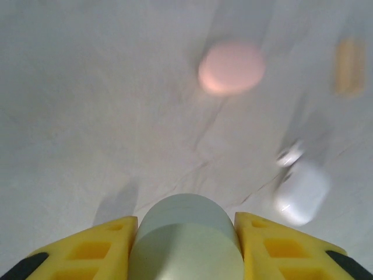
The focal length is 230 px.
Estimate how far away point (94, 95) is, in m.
0.181
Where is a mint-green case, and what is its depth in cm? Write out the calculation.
Position in the image: (186, 236)
Edges: (136, 236), (236, 236)
Size in the image = 236 − 136 = 100 px
True size ≈ 3.1 cm
Distance = focal length × true size / size in the image = 230 × 3.1 / 100 = 7.1 cm
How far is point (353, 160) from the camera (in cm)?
27.3
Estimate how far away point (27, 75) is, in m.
0.166
